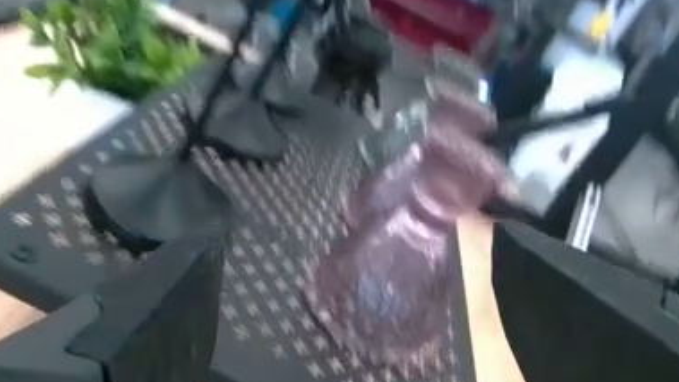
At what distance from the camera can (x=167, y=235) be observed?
0.238 meters

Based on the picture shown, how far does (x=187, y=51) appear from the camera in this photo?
0.483m

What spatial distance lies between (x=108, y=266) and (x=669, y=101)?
2.356 ft

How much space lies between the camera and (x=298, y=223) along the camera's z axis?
12.26 inches

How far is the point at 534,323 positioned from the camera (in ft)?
0.303

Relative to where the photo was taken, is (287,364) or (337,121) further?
(337,121)

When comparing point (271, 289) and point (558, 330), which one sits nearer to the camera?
point (558, 330)

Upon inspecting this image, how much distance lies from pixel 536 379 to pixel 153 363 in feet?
0.191

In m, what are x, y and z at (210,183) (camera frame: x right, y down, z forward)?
(-0.061, -0.004, 0.271)

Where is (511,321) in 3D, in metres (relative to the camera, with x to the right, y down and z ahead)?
(0.028, 0.022, 0.100)

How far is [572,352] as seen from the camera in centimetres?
8.3

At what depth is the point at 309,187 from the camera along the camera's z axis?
1.144ft

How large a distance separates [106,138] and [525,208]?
0.700 m

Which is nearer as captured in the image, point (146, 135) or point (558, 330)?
point (558, 330)

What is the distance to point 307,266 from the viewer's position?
0.929 feet

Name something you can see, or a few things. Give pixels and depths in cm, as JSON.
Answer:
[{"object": "pinkish holder", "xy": [395, 251], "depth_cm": 26.0}]

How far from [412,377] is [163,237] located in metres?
0.121

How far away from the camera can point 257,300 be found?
0.247 metres
